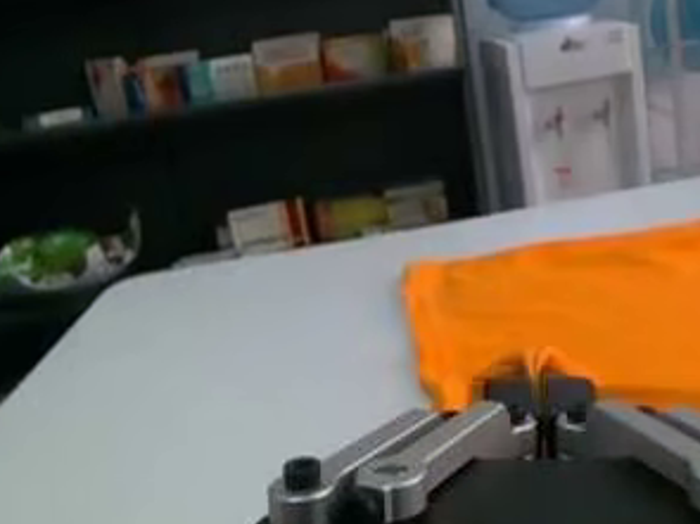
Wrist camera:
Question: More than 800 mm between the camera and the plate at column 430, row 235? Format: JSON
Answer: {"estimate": null}

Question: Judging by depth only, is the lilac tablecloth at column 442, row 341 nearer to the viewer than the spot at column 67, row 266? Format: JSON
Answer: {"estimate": null}

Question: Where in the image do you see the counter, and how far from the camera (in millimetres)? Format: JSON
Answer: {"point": [186, 401], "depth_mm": 495}

